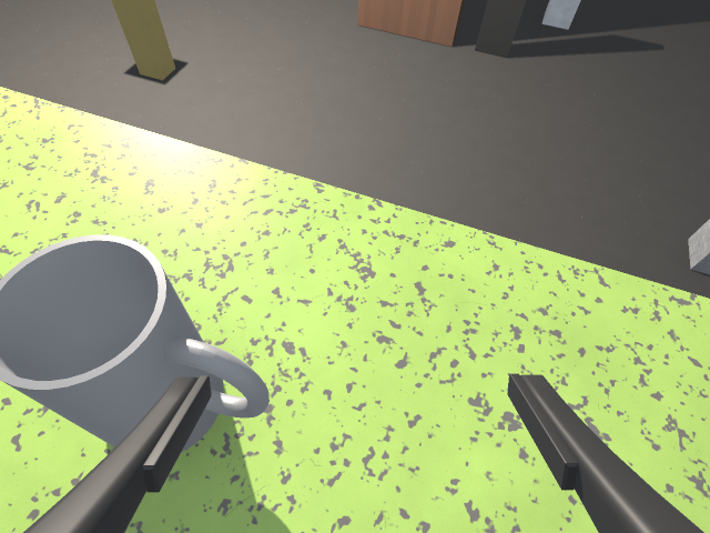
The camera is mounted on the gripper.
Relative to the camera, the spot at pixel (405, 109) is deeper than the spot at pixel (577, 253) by 38 cm.
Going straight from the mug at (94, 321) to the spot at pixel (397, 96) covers 176 cm.
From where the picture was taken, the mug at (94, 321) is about 22 cm away.
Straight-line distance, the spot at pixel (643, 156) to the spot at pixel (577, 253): 60 cm.
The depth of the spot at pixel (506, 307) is 30 cm.
